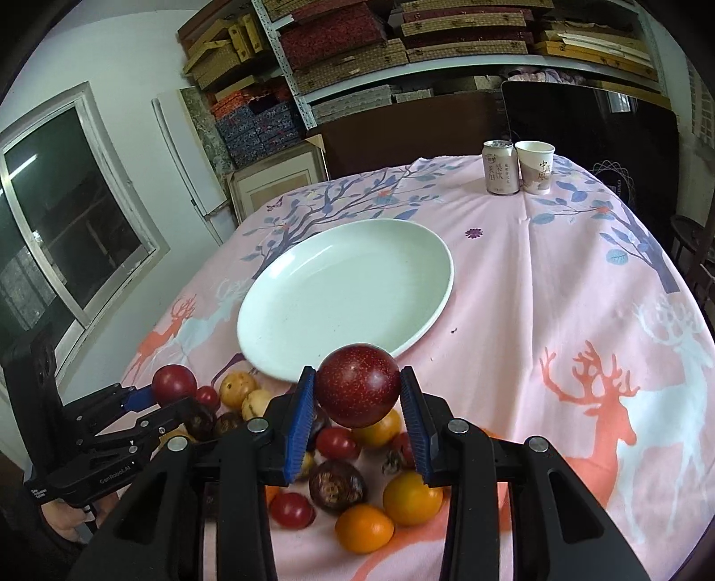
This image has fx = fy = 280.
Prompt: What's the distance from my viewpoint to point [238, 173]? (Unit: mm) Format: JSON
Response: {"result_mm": 1367}

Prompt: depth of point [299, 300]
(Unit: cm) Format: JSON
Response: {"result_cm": 34.7}

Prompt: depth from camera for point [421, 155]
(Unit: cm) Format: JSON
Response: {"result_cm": 108.1}

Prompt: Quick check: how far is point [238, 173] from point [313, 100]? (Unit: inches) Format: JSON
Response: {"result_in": 24.5}

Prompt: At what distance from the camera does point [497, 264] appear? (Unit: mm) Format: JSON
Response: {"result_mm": 290}

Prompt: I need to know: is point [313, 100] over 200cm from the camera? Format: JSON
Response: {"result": false}

